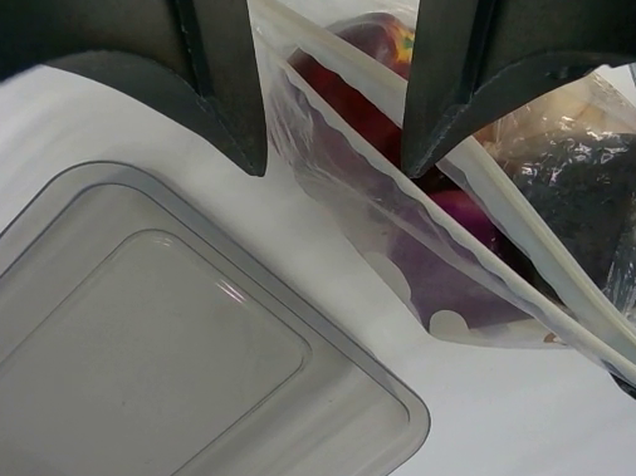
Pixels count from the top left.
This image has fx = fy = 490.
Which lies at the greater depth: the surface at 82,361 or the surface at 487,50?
The surface at 82,361
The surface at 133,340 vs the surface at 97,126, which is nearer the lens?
The surface at 97,126
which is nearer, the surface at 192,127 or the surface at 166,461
The surface at 192,127
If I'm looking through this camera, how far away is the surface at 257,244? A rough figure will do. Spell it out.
Thirty-eight centimetres
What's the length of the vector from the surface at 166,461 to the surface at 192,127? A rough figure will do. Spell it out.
Forty-four centimetres
